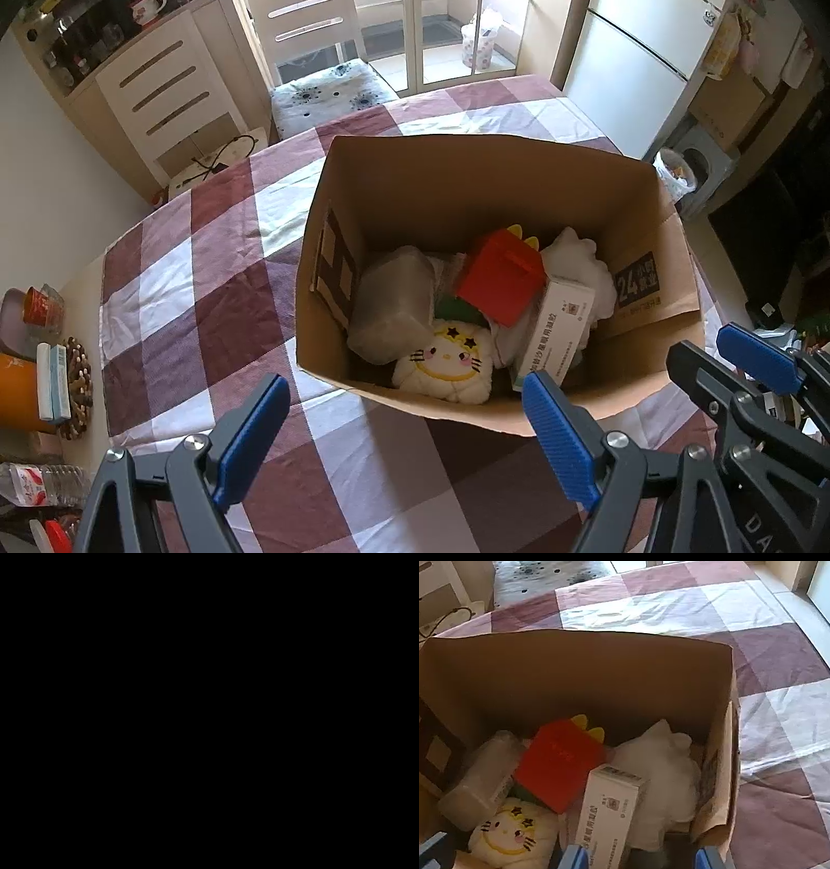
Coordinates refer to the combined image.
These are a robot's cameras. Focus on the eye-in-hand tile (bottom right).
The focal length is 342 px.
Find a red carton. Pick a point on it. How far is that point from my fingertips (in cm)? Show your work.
Where the fingertips would meet: at (642, 858), depth ≈ 12.9 cm
Red carton: at (558, 766), depth ≈ 24.0 cm
Ahead = object depth - fingertip depth = 24.0 - 12.9 = 11.1 cm
Right of the fingertips ≈ -5.9 cm
Down from the fingertips ≈ -3.5 cm
Total distance = √(ahead² + right² + down²) = √(11.1² + (-5.9)² + (-3.5)²) = 13.0 cm
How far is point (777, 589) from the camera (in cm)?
151.8
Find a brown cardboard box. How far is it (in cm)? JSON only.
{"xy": [558, 668], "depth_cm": 23.8}
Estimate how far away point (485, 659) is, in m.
0.233
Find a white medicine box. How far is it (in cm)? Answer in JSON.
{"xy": [611, 824], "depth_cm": 23.1}
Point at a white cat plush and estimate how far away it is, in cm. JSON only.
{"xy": [514, 838], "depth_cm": 25.0}
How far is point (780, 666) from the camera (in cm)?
39.2
